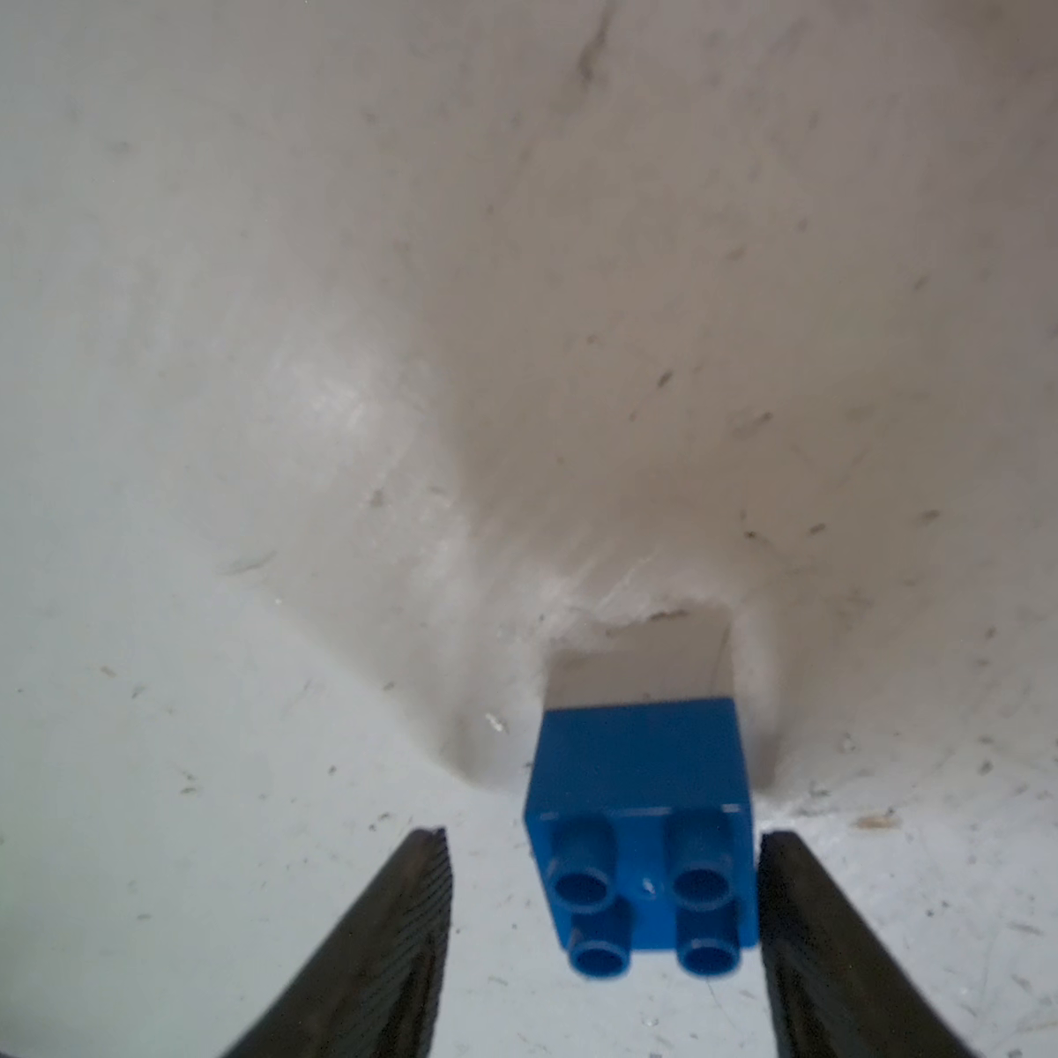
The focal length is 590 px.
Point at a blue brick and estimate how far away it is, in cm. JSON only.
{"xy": [638, 813], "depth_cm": 7.9}
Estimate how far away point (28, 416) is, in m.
0.080
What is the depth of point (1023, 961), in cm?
11.8
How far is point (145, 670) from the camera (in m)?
0.099
